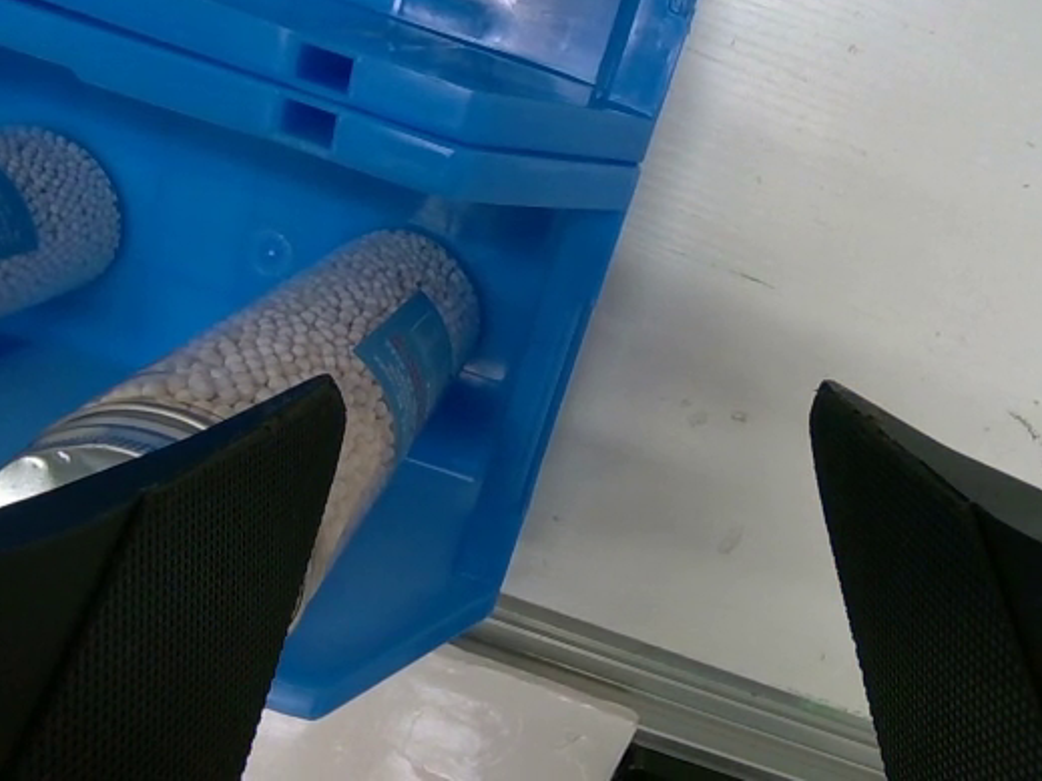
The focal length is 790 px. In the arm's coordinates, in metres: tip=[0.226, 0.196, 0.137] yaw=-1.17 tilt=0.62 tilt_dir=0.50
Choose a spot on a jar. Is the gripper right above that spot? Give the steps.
Jar: at (41, 213)
Going straight down, the gripper lands at: (602, 301)
Offset right in the image ≈ -0.173 m
Offset up in the image ≈ 0.020 m
Image right, in the arm's axes = (cos(yaw), sin(yaw)) = (cos(-1.17), sin(-1.17)) = (0.390, -0.921)
Image up, in the arm's axes = (-sin(yaw), cos(yaw)) = (0.921, 0.390)
Move = offset right · image right + offset up · image up = -0.173 · (0.390, -0.921) + 0.020 · (0.921, 0.390) = (-0.049, 0.167) m
Goal = tip + move = (0.226, 0.196) + (-0.049, 0.167) = (0.177, 0.363) m
Length of the move = √((-0.049)² + 0.167²) = 0.174 m
Lined up (within 0.02 m)? 0.174 ≥ 0.02, so no
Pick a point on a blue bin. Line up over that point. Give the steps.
Blue bin: at (296, 67)
Going straight down, the gripper lands at: (602, 301)
Offset right in the image ≈ -0.056 m
Offset up in the image ≈ 0.061 m
Image right, in the arm's axes = (cos(yaw), sin(yaw)) = (cos(-1.17), sin(-1.17)) = (0.390, -0.921)
Image up, in the arm's axes = (-sin(yaw), cos(yaw)) = (0.921, 0.390)
Move = offset right · image right + offset up · image up = -0.056 · (0.390, -0.921) + 0.061 · (0.921, 0.390) = (0.034, 0.075) m
Goal = tip + move = (0.226, 0.196) + (0.034, 0.075) = (0.260, 0.271) m
Length of the move = √(0.034² + 0.075²) = 0.082 m
Lined up to begin with (within 0.02 m)? 0.082 ≥ 0.02, so no
